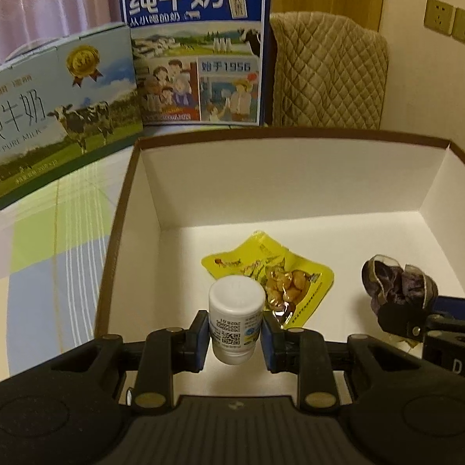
Answer farther or closer: relative to the camera, which way must the yellow snack packet move to reach the white bottle? -> Closer.
Is the white bottle narrow enough to fit between gripper fingers opened all the way to 5.9 cm? -> Yes.
